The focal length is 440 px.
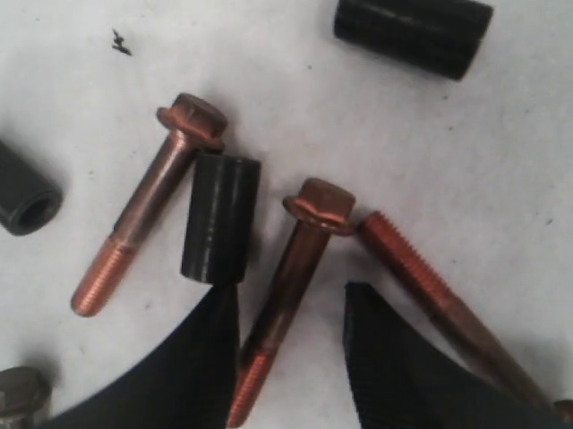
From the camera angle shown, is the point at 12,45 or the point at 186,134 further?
the point at 12,45

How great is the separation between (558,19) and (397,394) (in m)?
0.100

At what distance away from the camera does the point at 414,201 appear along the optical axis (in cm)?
12.1

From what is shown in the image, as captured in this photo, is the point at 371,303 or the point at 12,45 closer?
the point at 371,303

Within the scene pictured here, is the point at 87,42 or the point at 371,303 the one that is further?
the point at 87,42

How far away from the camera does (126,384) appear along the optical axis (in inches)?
2.82

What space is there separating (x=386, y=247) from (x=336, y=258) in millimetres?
18

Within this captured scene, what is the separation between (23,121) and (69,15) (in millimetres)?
37

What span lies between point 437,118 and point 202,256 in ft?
0.236

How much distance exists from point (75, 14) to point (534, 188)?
0.466ft

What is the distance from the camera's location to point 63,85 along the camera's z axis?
5.51 inches

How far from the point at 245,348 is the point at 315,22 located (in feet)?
0.298

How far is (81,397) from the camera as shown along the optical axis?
143 millimetres

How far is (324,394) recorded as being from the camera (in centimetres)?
12.8

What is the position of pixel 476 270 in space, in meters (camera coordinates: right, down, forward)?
(0.050, 0.020, 0.119)

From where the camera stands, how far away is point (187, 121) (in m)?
0.111

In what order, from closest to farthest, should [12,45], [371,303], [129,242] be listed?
[371,303] → [129,242] → [12,45]

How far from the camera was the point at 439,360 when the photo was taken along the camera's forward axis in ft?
0.259

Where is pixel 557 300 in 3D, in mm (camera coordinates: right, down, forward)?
(70, 27, 115)

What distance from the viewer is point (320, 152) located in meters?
0.125

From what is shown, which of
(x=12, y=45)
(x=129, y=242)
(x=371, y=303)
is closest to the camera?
(x=371, y=303)

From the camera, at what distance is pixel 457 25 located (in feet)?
0.318

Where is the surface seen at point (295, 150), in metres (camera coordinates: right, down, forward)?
(0.002, -0.013, 0.127)
